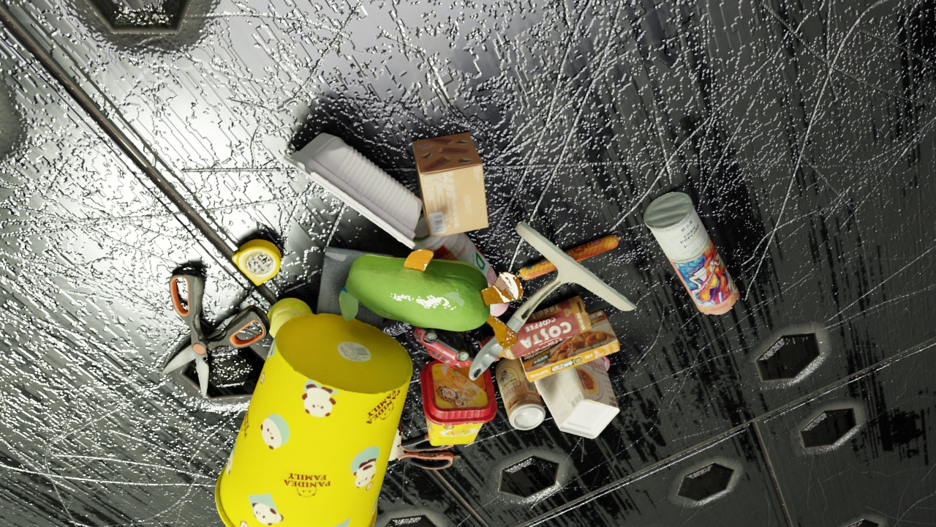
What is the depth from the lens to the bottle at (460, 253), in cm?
95.6
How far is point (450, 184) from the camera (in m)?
0.82
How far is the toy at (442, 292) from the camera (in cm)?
88.1
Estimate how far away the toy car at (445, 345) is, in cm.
103.7
